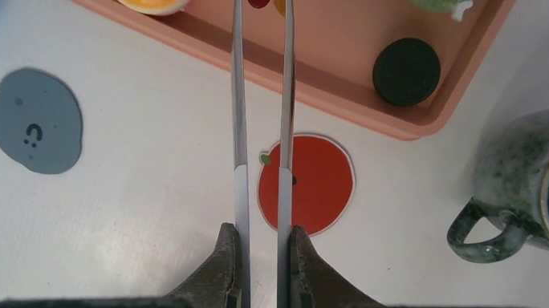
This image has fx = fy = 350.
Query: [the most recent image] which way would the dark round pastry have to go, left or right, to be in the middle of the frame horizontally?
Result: left
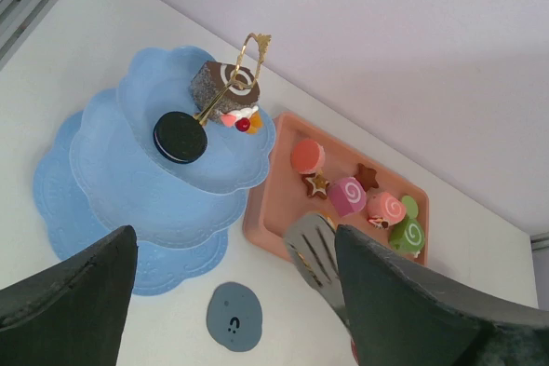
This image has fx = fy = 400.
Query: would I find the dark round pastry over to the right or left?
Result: left
